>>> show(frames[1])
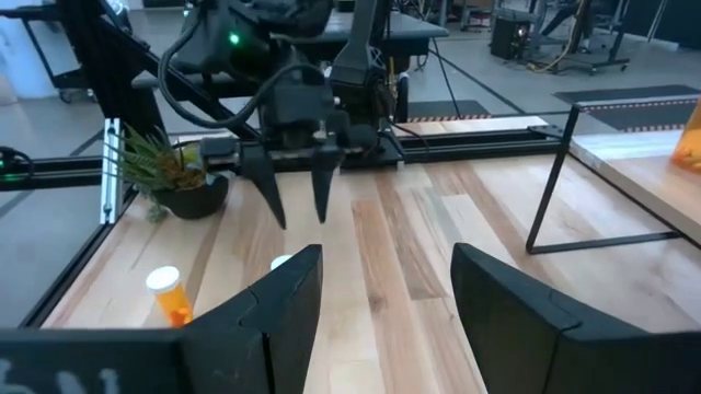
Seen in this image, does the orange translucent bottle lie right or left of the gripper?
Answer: right
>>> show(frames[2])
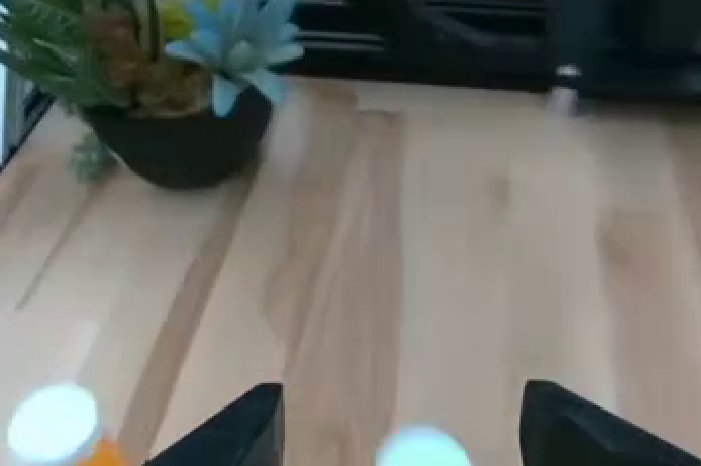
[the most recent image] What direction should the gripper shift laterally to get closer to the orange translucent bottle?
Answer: left
